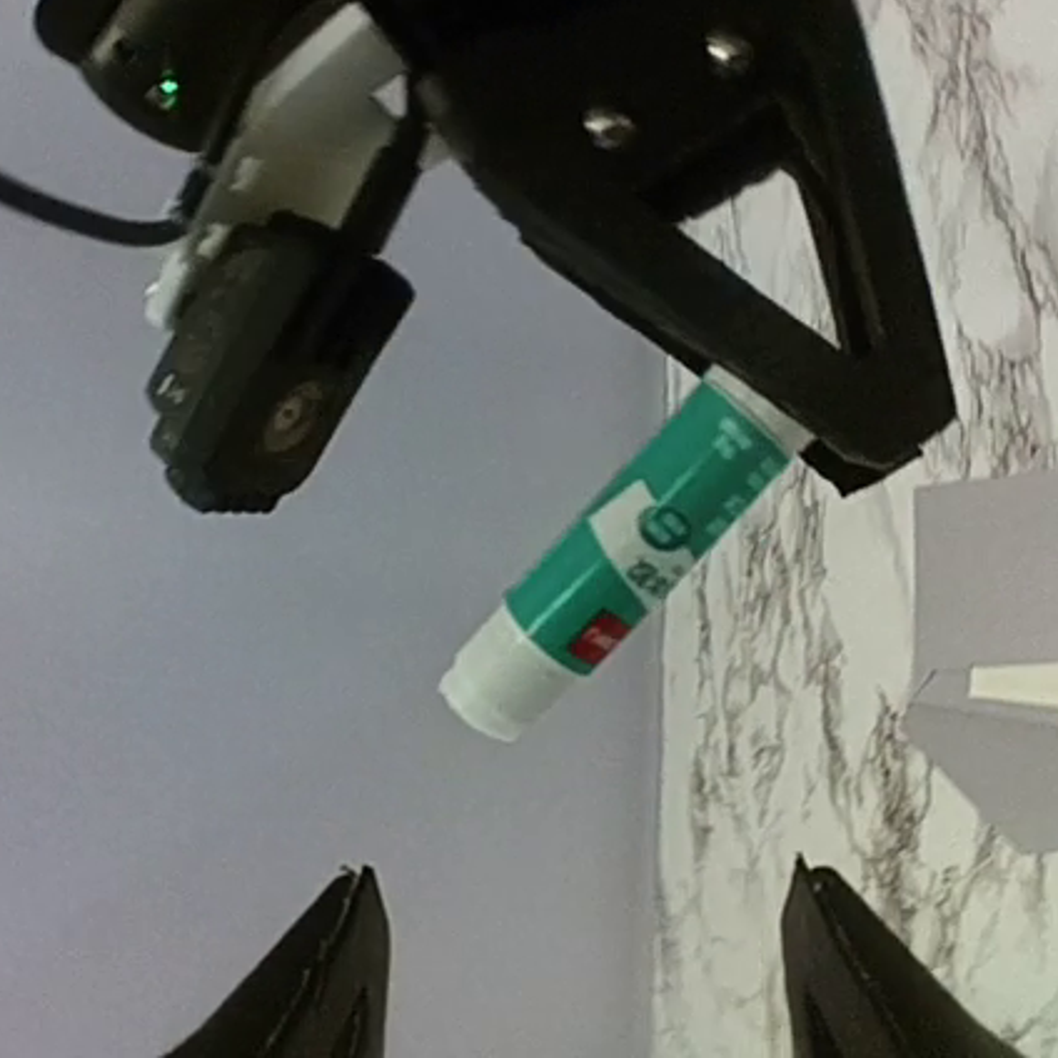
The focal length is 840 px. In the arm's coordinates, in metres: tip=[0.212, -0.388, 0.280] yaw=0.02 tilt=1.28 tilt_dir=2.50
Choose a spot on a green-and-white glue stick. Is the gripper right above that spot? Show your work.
Green-and-white glue stick: at (724, 445)
Where the gripper would land: right of the picture
Offset right in the picture ≈ -0.009 m
Offset up in the picture ≈ 0.062 m
Picture right, in the arm's axes = (cos(yaw), sin(yaw)) = (cos(0.02), sin(0.02)) = (1.000, 0.020)
Picture up, in the arm's axes = (-sin(yaw), cos(yaw)) = (-0.020, 1.000)
Move = offset right · picture right + offset up · picture up = -0.009 · (1.000, 0.020) + 0.062 · (-0.020, 1.000) = (-0.010, 0.062) m
Goal = tip + move = (0.212, -0.388) + (-0.010, 0.062) = (0.202, -0.326) m
Length of the move = √((-0.010)² + 0.062²) = 0.063 m
Lined up (within 0.02 m)? 0.063 ≥ 0.02, so no
